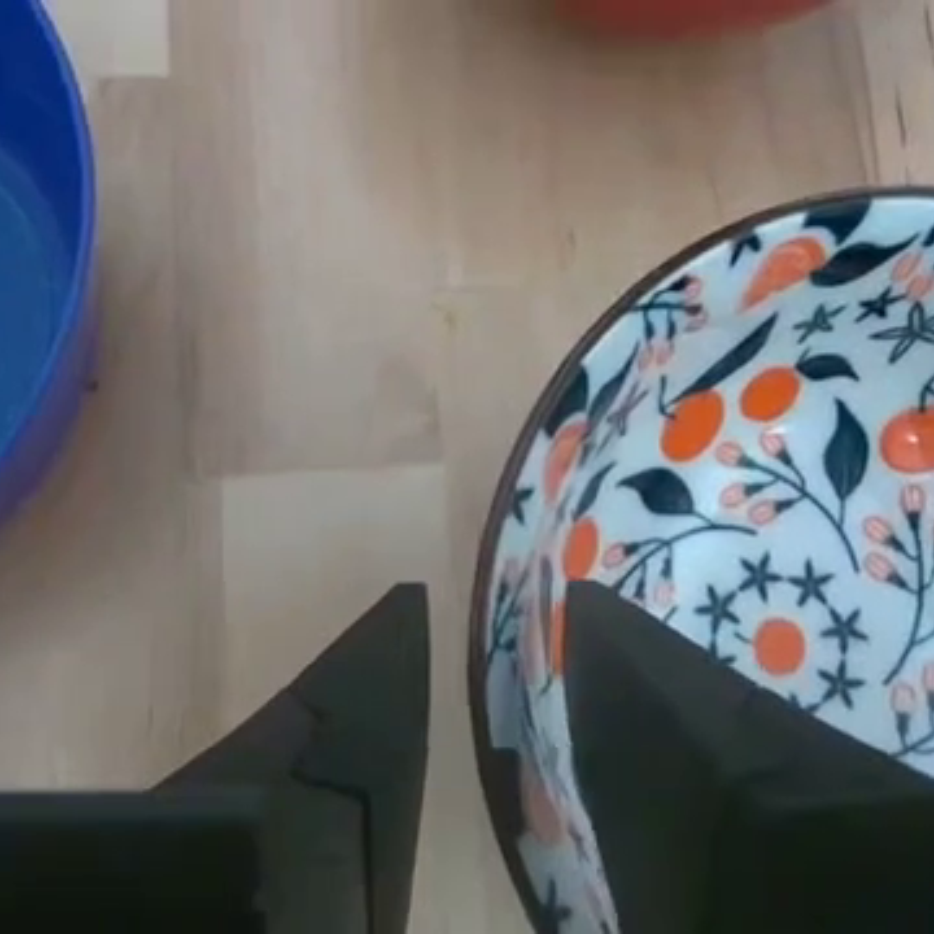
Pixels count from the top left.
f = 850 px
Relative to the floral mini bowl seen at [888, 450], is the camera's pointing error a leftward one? yes
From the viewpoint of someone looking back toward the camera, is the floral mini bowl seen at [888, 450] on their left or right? left
